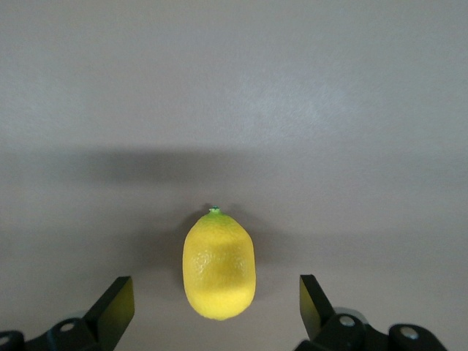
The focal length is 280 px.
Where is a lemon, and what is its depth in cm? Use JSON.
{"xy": [218, 261], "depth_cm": 20.6}
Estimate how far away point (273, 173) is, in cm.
25.0
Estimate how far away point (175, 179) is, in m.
0.250
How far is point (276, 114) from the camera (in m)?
0.242
